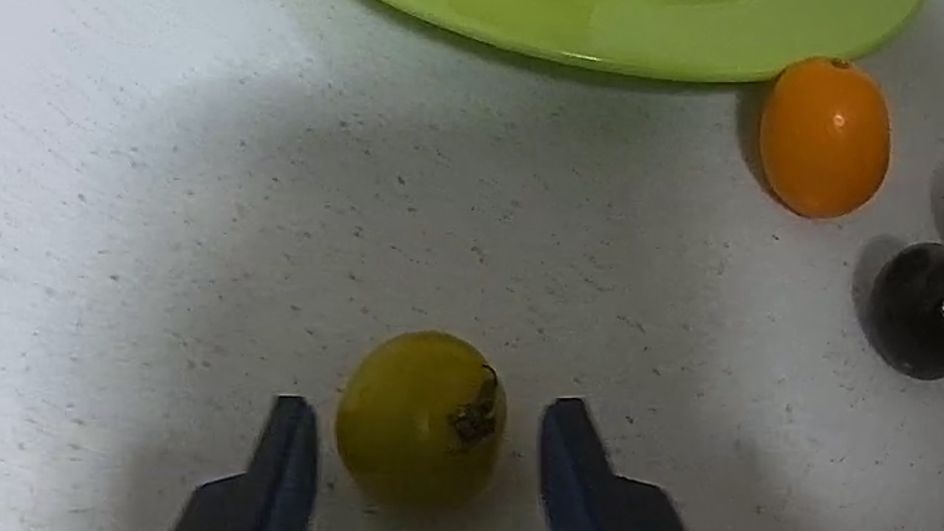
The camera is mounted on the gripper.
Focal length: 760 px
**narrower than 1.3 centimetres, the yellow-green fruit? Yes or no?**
no

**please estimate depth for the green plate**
The range from the camera to the green plate is 17.4 centimetres.

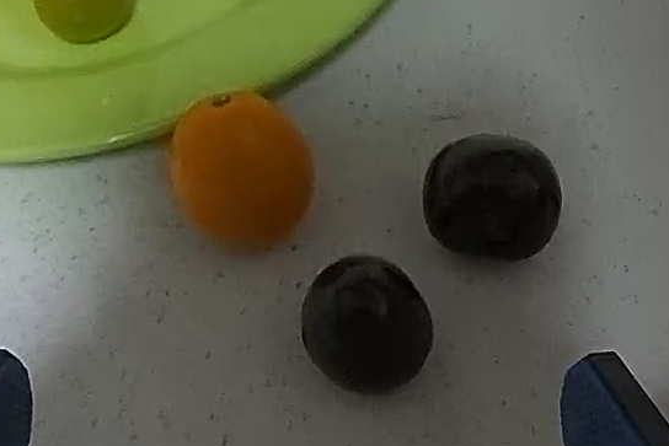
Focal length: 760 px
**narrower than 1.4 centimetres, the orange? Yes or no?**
no

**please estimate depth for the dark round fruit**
The range from the camera to the dark round fruit is 13.8 centimetres.

